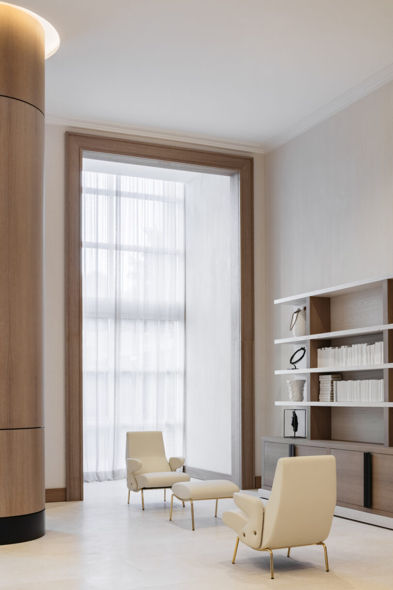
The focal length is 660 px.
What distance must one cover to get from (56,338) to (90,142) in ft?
7.91

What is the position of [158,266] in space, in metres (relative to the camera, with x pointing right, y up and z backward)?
(-0.60, 0.45, -10.41)

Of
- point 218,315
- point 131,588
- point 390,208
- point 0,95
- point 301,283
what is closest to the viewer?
point 131,588

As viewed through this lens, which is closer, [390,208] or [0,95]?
[0,95]

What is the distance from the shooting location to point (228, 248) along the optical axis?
931 centimetres

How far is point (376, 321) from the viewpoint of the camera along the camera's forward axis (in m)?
6.66

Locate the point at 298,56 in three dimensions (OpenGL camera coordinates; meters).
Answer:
(1.00, 2.32, -6.40)

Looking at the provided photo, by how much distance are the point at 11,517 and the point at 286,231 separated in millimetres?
4844

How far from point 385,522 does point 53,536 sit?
9.49 feet

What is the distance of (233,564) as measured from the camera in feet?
15.3

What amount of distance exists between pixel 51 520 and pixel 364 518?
2956 millimetres

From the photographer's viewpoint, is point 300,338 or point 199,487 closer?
point 199,487

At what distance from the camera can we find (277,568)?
4.56 meters

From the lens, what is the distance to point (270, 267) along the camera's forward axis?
8734 mm

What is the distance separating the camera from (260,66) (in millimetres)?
6609

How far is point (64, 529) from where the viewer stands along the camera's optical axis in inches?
231

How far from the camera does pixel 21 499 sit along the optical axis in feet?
17.5

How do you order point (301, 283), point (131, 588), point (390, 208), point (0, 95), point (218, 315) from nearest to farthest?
point (131, 588), point (0, 95), point (390, 208), point (301, 283), point (218, 315)

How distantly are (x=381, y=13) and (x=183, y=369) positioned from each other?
6242 millimetres

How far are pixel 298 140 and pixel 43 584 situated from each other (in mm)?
5987

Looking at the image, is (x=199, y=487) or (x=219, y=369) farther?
(x=219, y=369)

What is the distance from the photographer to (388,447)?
19.2 ft

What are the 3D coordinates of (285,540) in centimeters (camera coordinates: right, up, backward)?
(59, -163, -436)
